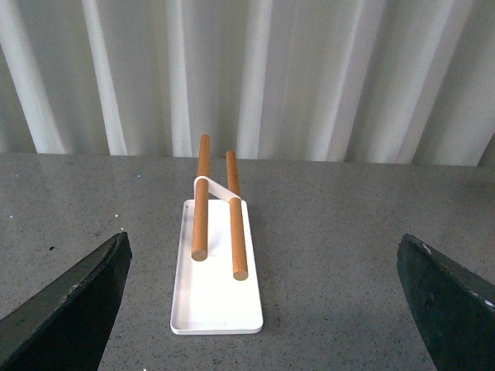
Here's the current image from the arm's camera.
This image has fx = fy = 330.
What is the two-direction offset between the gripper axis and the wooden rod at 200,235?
left by 1.5 inches, down by 5.4 inches
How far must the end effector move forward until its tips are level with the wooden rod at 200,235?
6.8 inches
